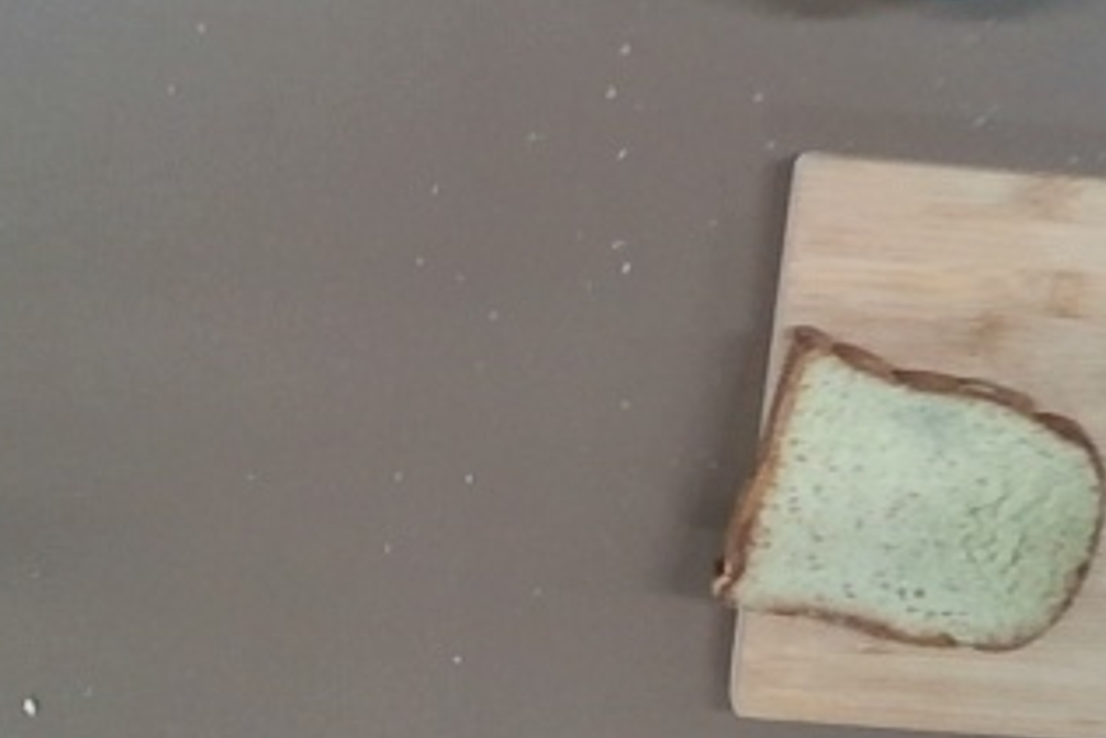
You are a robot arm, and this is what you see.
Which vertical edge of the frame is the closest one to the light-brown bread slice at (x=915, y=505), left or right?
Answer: right
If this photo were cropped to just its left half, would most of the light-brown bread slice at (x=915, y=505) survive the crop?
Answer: no
